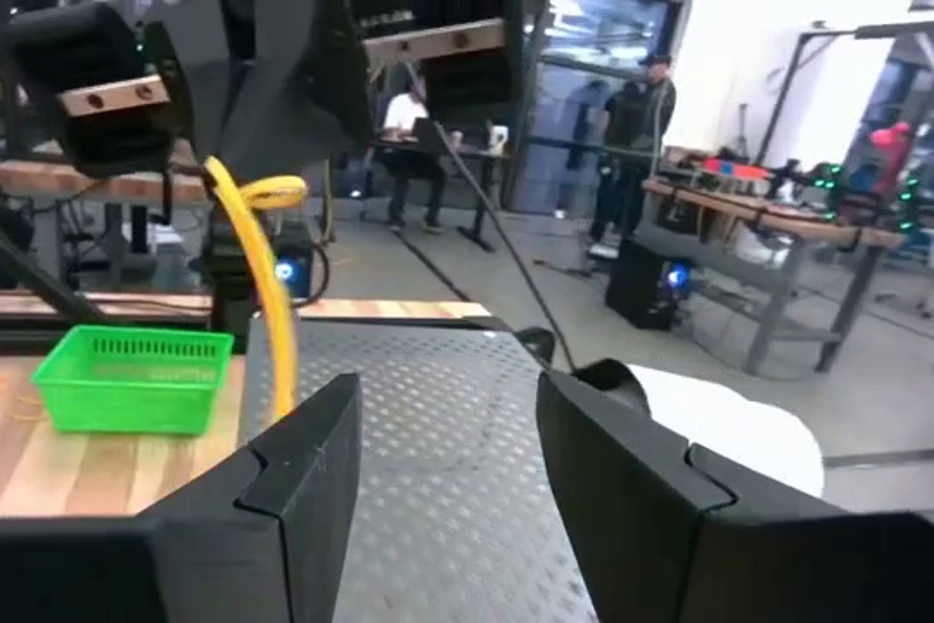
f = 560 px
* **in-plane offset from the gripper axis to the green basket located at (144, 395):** 23.7 cm left / 18.2 cm down
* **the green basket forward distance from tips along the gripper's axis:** 32.4 cm
